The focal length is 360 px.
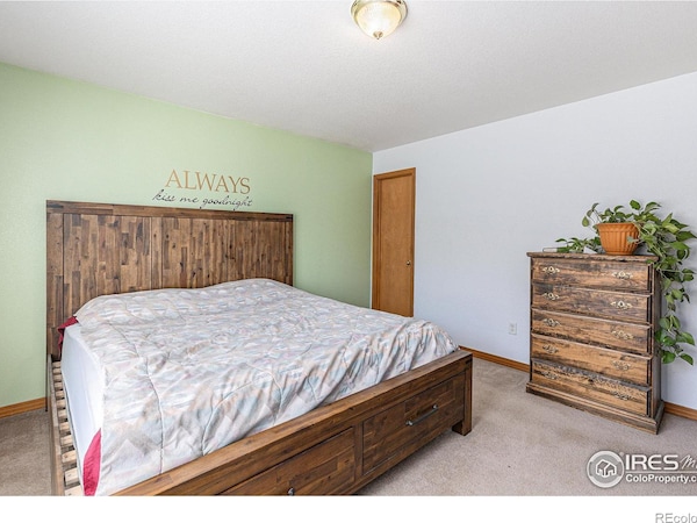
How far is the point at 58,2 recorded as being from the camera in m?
1.73

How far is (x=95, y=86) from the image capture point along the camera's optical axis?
2.63m

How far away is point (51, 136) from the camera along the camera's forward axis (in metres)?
2.48

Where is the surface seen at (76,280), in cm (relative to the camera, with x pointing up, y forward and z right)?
(-13, 256, -190)

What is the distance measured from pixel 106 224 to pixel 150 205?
0.35 m

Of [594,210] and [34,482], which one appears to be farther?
[594,210]

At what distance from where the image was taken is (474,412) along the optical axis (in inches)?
95.1

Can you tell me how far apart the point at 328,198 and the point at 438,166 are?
125 centimetres

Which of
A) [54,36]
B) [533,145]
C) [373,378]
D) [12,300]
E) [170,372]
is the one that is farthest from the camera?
[533,145]

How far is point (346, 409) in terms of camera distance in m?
1.47

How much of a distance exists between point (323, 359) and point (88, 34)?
2145 millimetres

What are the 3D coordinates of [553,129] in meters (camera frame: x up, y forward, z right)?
(1.10, 2.96, 1.71)

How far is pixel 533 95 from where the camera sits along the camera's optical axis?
2.71 meters

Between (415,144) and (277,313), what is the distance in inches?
103

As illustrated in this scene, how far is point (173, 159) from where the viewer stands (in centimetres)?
299

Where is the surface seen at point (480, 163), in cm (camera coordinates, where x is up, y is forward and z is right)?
(96, 347, 128)

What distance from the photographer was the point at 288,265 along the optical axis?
144 inches

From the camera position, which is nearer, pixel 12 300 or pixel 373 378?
pixel 373 378

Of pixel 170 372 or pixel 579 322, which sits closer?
pixel 170 372

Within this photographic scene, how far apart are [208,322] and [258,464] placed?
3.85ft

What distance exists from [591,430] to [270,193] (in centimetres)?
317

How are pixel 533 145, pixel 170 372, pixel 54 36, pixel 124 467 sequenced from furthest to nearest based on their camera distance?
pixel 533 145
pixel 54 36
pixel 170 372
pixel 124 467

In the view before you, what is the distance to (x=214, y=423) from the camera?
1.19 metres
